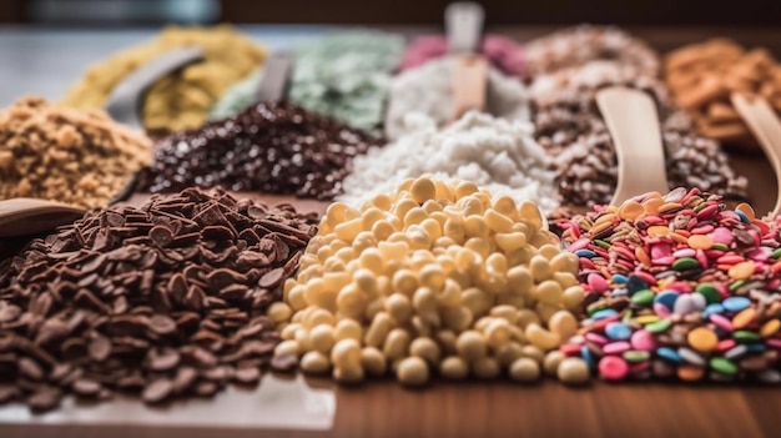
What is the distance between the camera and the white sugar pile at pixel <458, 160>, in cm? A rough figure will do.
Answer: 71
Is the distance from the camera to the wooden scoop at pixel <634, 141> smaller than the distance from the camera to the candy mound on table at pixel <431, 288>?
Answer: no
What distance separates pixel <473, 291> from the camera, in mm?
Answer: 582
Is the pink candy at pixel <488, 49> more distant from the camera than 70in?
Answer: no
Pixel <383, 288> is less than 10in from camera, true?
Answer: no
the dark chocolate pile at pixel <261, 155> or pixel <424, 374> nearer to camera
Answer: pixel <424, 374>
